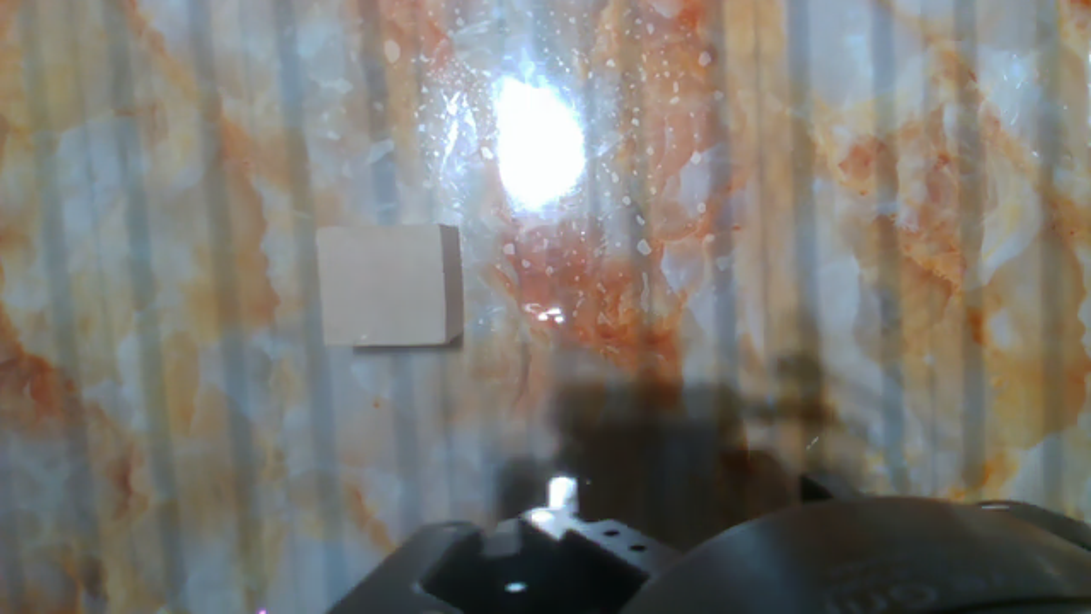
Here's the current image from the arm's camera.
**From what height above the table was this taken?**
The camera is 42.3 centimeters above the table.

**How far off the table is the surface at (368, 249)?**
Measured up from the table, the surface at (368, 249) is at 6.0 centimeters.

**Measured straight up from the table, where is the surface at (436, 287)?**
The surface at (436, 287) is 6.0 centimeters above the table.

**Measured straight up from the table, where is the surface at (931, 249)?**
The surface at (931, 249) is 0.0 centimeters above the table.

